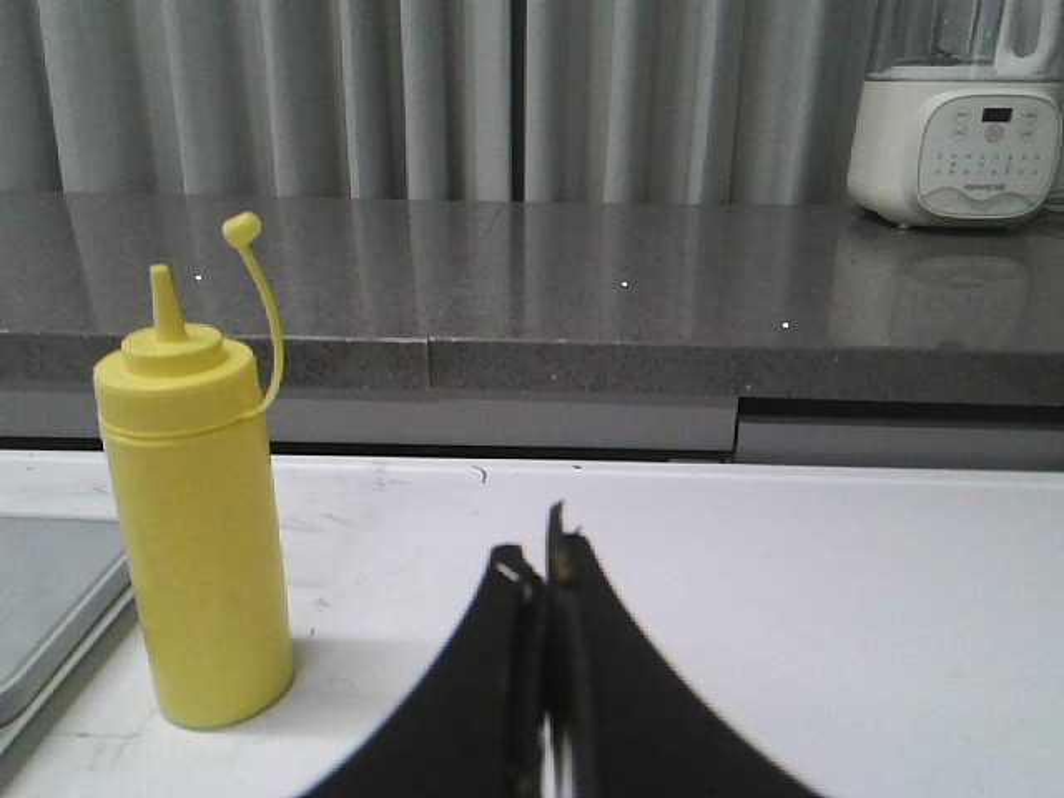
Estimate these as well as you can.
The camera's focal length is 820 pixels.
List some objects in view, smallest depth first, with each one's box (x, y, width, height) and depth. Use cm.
- yellow squeeze bottle: [93, 213, 201, 515]; 31.4 cm
- gray tray: [0, 515, 128, 212]; 40.9 cm
- white blender: [848, 0, 216, 226]; 83.5 cm
- gray curtain: [0, 0, 874, 203]; 110.1 cm

